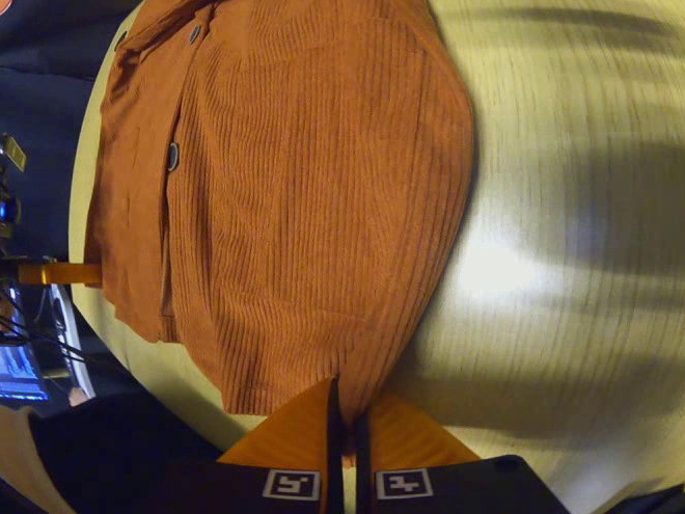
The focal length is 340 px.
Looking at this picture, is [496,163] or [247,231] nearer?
[496,163]

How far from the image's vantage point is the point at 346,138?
138 mm

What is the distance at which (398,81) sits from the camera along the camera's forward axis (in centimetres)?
12.2

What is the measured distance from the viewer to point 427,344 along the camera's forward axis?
130mm

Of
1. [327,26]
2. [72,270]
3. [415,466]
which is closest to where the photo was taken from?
[415,466]

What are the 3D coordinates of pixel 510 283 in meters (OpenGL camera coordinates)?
(0.062, -0.012, -0.112)

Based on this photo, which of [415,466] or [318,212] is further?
[318,212]

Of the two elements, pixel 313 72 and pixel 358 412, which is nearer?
pixel 358 412

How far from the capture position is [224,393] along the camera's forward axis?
16.8cm

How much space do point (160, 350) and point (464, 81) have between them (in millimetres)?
329

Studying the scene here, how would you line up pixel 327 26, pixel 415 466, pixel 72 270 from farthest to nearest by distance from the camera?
pixel 72 270, pixel 327 26, pixel 415 466

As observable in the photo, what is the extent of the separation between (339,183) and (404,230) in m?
0.041

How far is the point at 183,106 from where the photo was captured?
7.87 inches

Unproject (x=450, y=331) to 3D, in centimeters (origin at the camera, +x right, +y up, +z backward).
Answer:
(4.3, -3.5, -12.5)

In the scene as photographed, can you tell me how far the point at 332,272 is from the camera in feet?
0.468

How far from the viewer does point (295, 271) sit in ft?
0.502

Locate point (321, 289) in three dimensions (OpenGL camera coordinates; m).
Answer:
(-0.009, -0.016, -0.145)

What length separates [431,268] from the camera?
11.9 centimetres

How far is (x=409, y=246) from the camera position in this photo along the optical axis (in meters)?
0.119

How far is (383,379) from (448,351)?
29 mm

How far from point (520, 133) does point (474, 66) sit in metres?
0.040

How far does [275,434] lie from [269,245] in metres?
0.101

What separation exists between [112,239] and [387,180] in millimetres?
352
